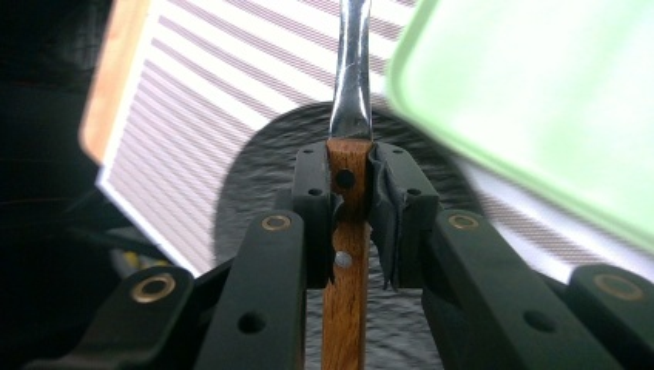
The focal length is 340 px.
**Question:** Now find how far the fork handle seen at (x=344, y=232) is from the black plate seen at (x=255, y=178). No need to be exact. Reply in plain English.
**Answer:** roughly 7 inches

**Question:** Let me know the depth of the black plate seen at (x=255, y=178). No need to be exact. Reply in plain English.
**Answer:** It's about 10 inches away.

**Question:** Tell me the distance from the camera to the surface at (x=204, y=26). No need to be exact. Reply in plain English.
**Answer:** Maybe 12 inches.

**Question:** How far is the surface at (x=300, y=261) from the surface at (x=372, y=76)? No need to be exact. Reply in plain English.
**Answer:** About 8 inches, straight-line.

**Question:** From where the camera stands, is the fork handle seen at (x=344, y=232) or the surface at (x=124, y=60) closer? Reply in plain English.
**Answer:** The nearer one is the fork handle seen at (x=344, y=232).

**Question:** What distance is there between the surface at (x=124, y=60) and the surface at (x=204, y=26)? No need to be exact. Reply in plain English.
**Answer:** Best guess: 6 inches.

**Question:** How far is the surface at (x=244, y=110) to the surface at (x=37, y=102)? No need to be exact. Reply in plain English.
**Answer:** Around 56 inches, point to point.

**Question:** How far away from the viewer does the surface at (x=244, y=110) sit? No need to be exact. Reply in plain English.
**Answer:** Estimated at 11 inches.

